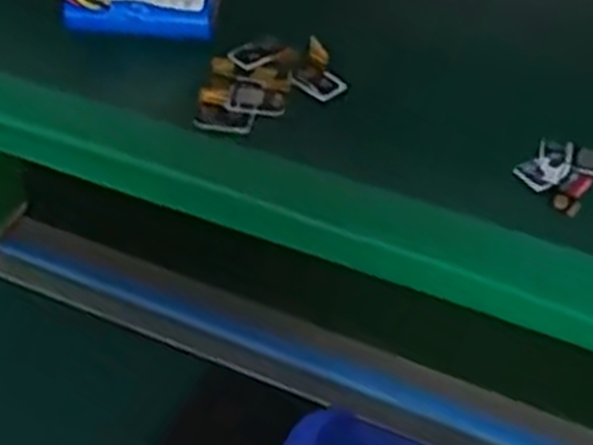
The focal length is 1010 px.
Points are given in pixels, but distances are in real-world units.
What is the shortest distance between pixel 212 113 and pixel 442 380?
0.680ft

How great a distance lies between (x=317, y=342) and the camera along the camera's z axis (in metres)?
0.569

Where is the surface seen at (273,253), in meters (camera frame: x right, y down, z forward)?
(-0.013, 0.017, 0.553)

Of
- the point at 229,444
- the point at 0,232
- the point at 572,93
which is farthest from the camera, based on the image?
the point at 572,93

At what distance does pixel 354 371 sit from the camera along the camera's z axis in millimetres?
558

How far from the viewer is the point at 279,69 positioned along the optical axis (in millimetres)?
447

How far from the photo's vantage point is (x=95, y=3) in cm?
45.1

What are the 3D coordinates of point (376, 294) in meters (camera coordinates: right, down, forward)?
(0.044, 0.040, 0.556)

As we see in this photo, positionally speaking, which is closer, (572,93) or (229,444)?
(229,444)

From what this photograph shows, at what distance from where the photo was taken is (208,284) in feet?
1.842

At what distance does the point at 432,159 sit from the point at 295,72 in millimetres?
290

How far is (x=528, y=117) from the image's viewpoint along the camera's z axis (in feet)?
2.285

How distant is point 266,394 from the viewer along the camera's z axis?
453mm

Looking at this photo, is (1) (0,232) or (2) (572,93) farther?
(2) (572,93)

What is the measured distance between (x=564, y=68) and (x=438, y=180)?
11.5 centimetres

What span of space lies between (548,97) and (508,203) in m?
0.077

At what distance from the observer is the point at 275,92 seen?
1.435 feet

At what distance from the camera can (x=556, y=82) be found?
2.258 ft

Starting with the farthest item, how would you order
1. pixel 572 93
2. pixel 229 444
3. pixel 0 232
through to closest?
pixel 572 93
pixel 0 232
pixel 229 444

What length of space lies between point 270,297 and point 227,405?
12.8cm

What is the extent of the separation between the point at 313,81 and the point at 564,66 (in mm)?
305

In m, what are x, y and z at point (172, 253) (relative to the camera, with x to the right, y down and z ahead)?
(-0.067, 0.017, 0.553)
